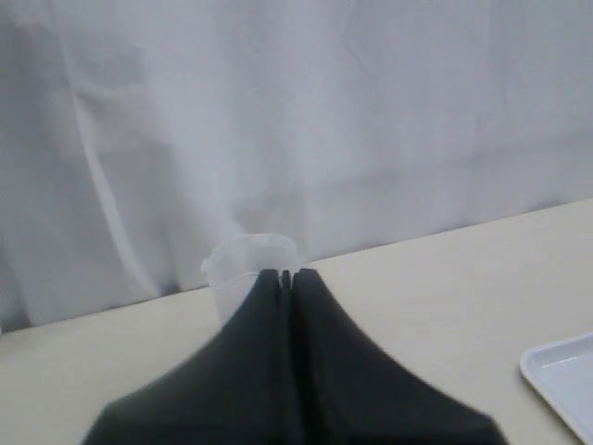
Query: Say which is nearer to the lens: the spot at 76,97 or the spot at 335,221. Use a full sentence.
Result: For the spot at 76,97 versus the spot at 335,221, closer to the camera is the spot at 76,97.
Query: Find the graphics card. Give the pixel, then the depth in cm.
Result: This photo doesn't show any graphics card.
